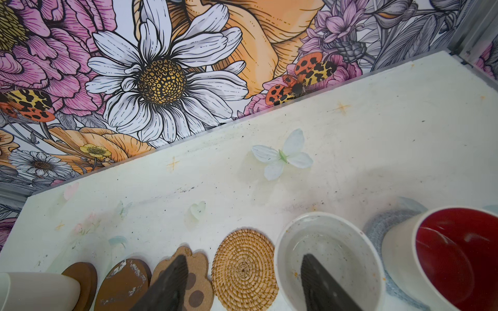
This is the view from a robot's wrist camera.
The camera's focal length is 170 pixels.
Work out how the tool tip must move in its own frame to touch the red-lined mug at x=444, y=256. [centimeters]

The TCP reaches the red-lined mug at x=444, y=256 after a tool-frame translation of 23.3 cm to the right, 9.0 cm down and 7.0 cm forward.

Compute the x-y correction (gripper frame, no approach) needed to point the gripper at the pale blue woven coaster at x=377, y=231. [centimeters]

The sideways and vertical offset from the gripper's axis to the pale blue woven coaster at x=377, y=231 is 18.1 cm to the right and 9.1 cm down.

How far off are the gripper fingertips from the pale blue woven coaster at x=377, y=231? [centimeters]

Around 22.8 cm to the pale blue woven coaster at x=377, y=231.

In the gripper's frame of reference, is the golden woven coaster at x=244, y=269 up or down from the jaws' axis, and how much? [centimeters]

The up/down move of the end effector in its own frame that lines it up with the golden woven coaster at x=244, y=269 is 16.1 cm down.

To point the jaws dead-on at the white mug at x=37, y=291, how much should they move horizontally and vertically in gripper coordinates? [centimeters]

In the gripper's own frame, pointing the fingers straight at the white mug at x=37, y=291 calls for a shift of 31.3 cm to the left and 19.3 cm down.

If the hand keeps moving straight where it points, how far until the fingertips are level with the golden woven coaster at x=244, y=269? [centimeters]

Approximately 10.6 cm.

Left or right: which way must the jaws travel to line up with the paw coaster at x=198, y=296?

Going by the photo, left.

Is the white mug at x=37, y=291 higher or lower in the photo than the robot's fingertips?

The white mug at x=37, y=291 is lower in the photo.

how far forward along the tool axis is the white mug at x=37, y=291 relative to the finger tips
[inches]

It's 3.8 in.

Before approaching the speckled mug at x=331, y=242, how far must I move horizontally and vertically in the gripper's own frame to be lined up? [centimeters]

The alignment correction needed for the speckled mug at x=331, y=242 in the gripper frame is 11.9 cm to the right and 10.5 cm down.

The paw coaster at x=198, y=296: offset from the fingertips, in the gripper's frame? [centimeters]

The TCP reaches the paw coaster at x=198, y=296 after a tool-frame translation of 6.7 cm to the left, 19.7 cm down and 9.0 cm forward.

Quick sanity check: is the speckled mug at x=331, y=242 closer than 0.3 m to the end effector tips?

yes

